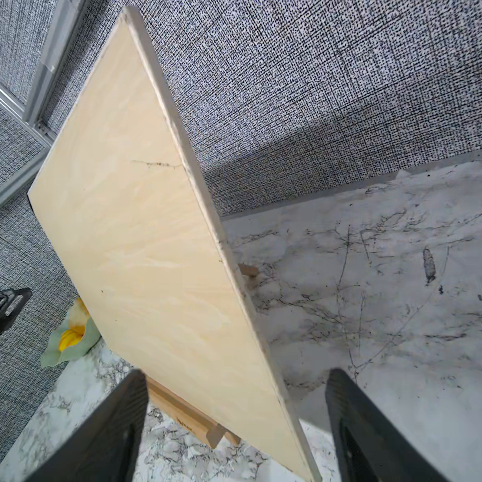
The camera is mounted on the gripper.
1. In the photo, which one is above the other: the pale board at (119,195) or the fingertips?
In the photo, the pale board at (119,195) is above the fingertips.
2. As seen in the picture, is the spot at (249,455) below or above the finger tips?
In the picture, the spot at (249,455) is below the finger tips.
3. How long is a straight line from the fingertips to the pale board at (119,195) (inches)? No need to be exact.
Estimated at 6 inches.
